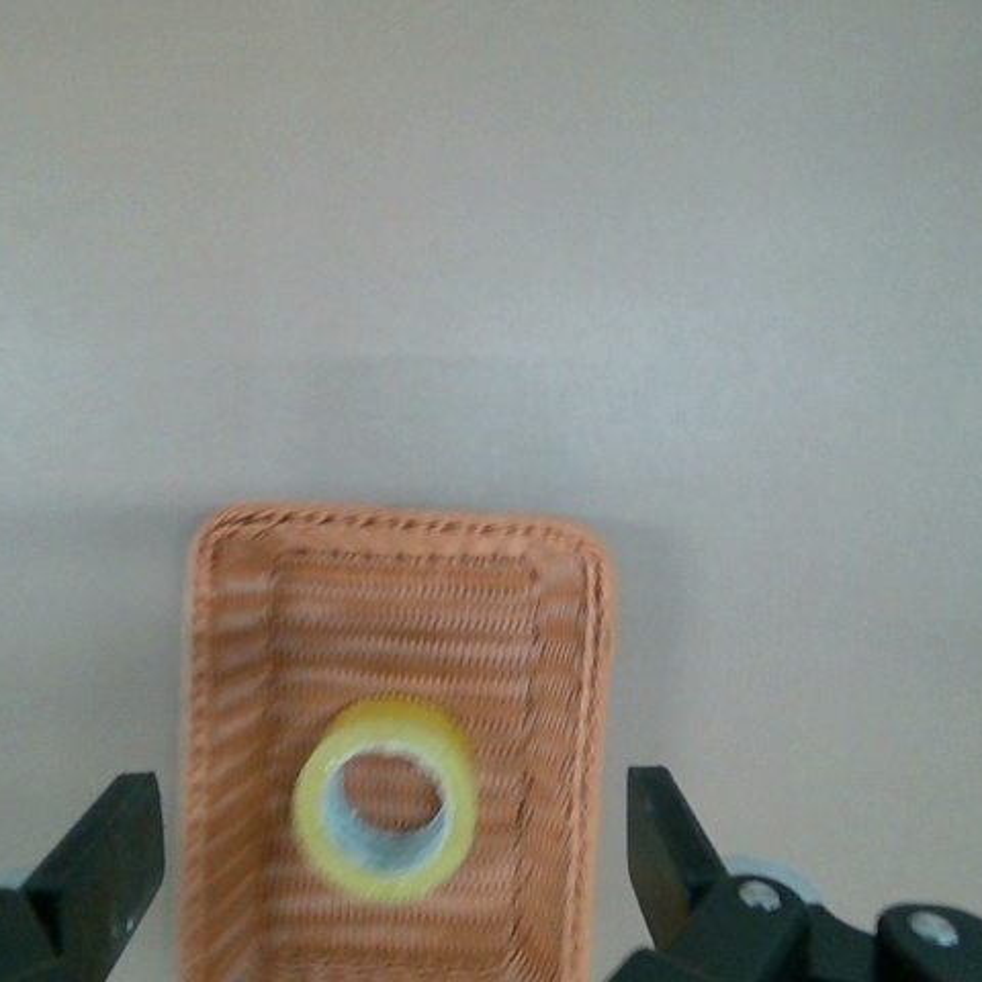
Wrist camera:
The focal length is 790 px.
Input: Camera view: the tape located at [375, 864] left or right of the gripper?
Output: left
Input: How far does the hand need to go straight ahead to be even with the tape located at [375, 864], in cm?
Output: 31 centimetres
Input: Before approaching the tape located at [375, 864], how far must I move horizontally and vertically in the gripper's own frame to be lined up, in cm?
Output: 3 centimetres to the left, 21 centimetres down
